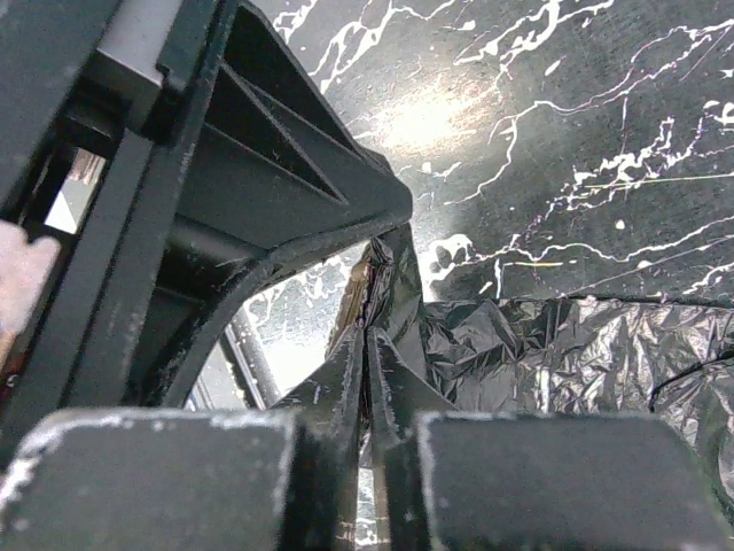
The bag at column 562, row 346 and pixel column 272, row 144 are 25 cm apart.
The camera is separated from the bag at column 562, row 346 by 29 cm.
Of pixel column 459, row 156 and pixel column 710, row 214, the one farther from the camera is pixel column 459, row 156.
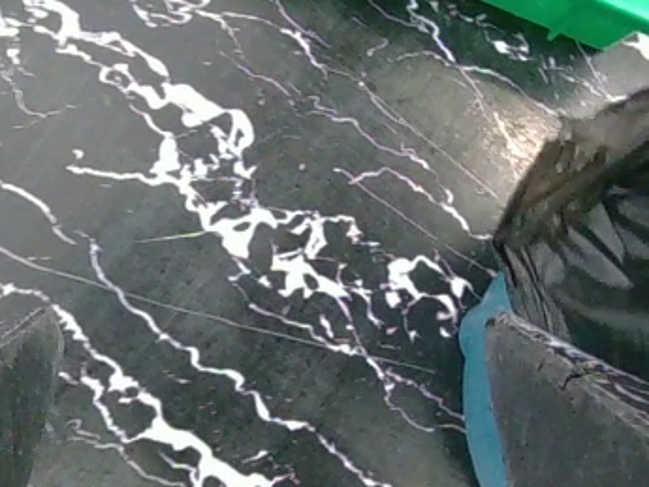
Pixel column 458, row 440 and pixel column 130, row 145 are 22 cm apart.
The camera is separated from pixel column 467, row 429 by 36 cm.
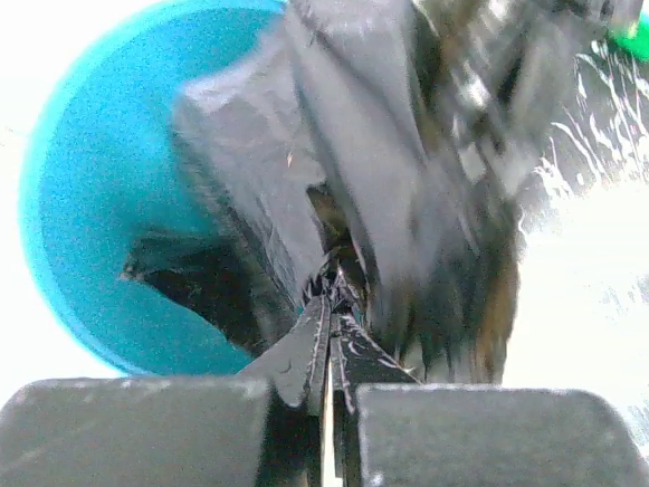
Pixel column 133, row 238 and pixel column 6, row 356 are 20 cm apart.
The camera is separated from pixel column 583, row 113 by 50 cm.
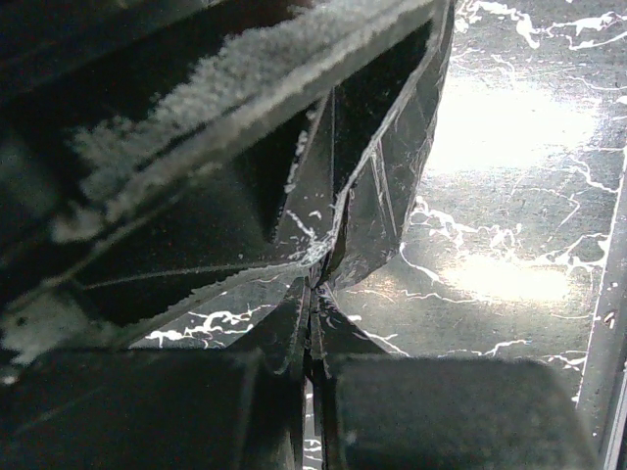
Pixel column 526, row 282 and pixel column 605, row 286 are 6 cm apart.
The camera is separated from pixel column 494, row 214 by 28 cm.
